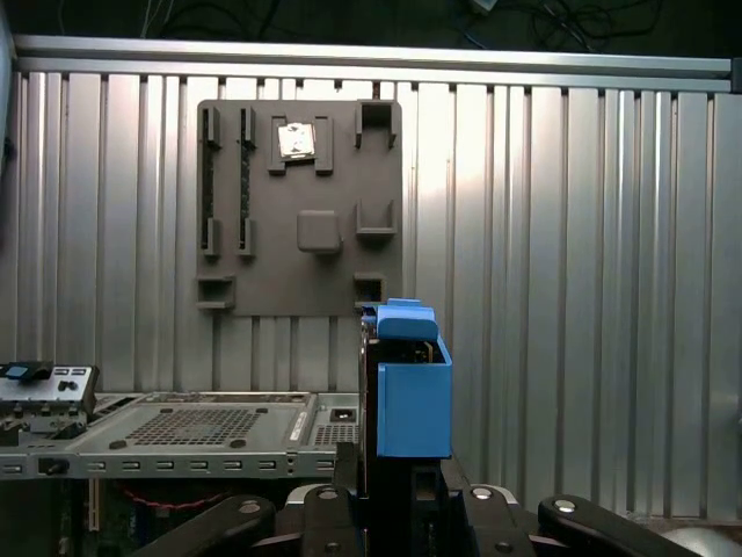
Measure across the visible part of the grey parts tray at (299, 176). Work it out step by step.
Actual span: about 21.6 cm
Edge pixels: (299, 101), (299, 315)
Apparent span = 315 - 101 = 214 px
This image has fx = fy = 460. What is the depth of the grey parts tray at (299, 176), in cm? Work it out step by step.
Distance = focal length * actual span / apparent span = 460 * 21.6 / 214 = 46.4 cm
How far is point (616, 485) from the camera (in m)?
0.48
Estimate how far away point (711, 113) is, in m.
0.49
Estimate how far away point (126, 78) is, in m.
0.47
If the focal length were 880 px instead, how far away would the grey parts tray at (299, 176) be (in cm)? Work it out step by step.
Distance = focal length * actual span / apparent span = 880 * 21.6 / 214 = 88.8 cm
